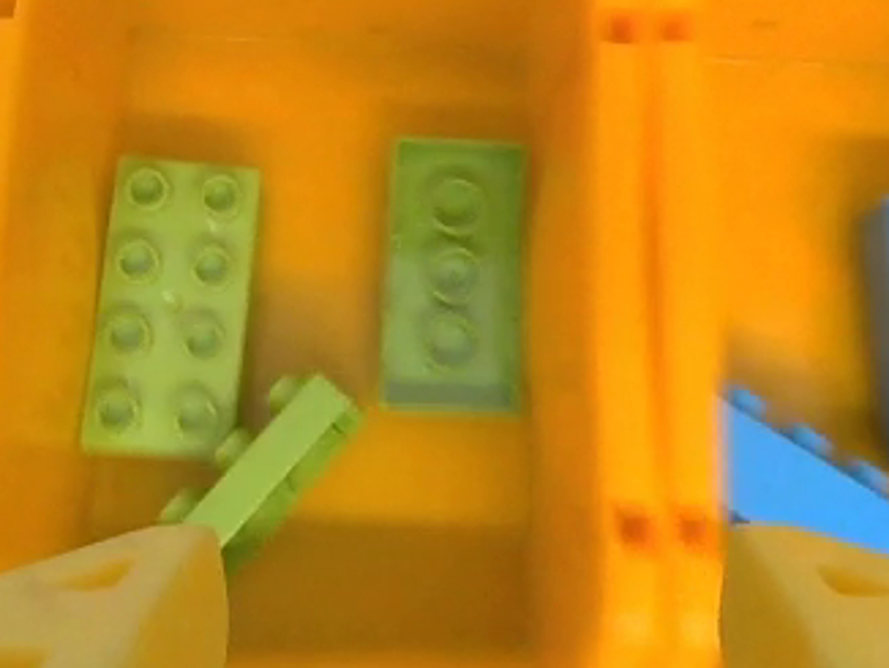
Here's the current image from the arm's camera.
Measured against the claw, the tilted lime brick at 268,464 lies left.
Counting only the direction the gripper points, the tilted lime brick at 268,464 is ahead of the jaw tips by 102 millimeters.
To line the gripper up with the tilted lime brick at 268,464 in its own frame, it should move 41 millimeters left and 73 millimeters down.
